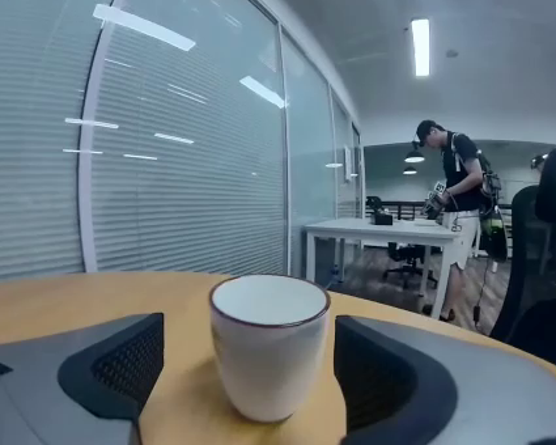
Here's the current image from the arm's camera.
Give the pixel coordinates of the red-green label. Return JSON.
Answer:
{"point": null}
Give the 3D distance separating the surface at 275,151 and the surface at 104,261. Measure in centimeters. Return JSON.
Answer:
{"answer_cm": 101.9}
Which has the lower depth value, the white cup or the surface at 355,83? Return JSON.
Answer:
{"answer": "white cup"}
